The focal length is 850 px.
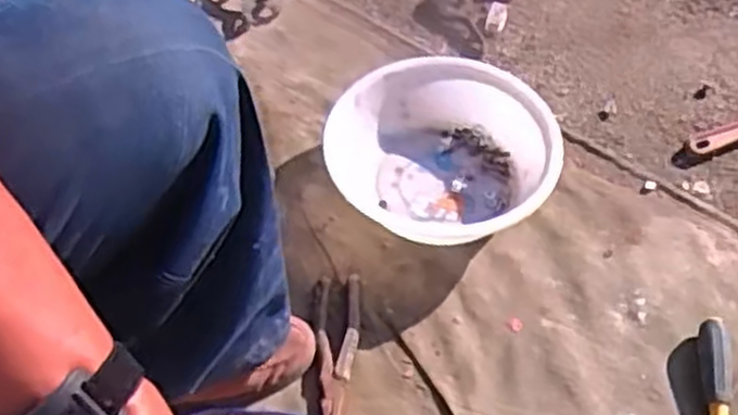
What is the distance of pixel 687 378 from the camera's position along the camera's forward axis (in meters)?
0.837

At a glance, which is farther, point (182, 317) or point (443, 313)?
point (443, 313)

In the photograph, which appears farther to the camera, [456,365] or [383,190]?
[383,190]

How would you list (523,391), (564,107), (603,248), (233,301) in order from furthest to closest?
(564,107)
(603,248)
(523,391)
(233,301)

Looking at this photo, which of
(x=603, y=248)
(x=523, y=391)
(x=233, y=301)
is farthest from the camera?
(x=603, y=248)

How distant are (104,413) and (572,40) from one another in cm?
92.5

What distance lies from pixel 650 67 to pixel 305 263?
54.4 cm

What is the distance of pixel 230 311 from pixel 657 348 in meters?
0.456

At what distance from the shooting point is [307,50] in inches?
44.78

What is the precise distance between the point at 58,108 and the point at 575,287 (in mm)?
620

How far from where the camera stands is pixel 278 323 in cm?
78.2

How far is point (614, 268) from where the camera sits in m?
0.927

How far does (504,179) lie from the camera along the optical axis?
1006 millimetres

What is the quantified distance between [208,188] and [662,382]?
55.6cm

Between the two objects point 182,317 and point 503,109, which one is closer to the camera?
point 182,317

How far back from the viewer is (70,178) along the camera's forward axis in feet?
1.498

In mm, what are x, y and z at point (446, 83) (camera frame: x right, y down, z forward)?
(94, -148, 1015)

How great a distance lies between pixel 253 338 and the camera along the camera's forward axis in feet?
2.511

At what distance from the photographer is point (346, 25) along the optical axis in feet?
3.925

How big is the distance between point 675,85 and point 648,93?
0.132 ft

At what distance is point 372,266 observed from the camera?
942 mm

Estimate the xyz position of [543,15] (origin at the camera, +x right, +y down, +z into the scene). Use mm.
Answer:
(250, -274, 1207)

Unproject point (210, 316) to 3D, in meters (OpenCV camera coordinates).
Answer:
(-0.124, 0.086, 0.681)
